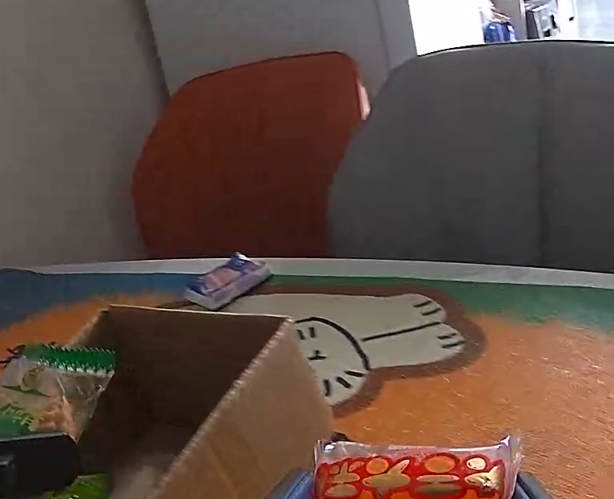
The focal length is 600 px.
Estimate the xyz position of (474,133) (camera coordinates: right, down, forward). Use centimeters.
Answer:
(18.5, -13.6, 65.1)

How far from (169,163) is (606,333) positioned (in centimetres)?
80.3

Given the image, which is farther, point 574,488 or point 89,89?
point 89,89

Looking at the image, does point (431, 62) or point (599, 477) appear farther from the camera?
point (431, 62)

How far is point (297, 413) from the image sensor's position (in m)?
0.293

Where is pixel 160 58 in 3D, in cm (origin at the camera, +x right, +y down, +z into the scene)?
(-29.9, -38.1, 112.4)

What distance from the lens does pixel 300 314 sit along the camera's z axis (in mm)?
505

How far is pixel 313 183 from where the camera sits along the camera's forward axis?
911 mm

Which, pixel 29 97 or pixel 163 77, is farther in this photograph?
pixel 163 77

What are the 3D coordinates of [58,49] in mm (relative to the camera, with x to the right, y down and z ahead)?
(-452, -365, 967)

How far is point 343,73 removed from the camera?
0.874 m

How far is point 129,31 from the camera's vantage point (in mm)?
1089

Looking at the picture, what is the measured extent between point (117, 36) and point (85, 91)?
0.132 meters

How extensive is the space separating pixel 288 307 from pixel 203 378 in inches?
6.75

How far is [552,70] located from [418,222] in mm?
235

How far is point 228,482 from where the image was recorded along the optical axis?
24.4cm

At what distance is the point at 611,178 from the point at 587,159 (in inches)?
1.36

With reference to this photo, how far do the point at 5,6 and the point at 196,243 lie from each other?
1.812 feet

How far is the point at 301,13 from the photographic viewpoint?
3.126 ft

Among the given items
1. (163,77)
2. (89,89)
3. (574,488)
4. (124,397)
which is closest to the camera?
(574,488)

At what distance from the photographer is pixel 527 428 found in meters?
0.324

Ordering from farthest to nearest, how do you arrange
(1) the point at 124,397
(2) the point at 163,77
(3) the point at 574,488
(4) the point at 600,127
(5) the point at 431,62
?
(2) the point at 163,77, (5) the point at 431,62, (4) the point at 600,127, (1) the point at 124,397, (3) the point at 574,488

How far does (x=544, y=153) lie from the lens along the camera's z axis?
629 millimetres
